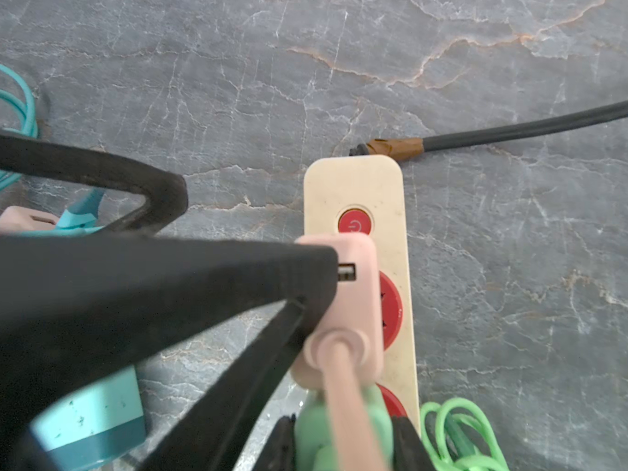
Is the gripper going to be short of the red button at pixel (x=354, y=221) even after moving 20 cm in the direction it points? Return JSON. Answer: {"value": false}
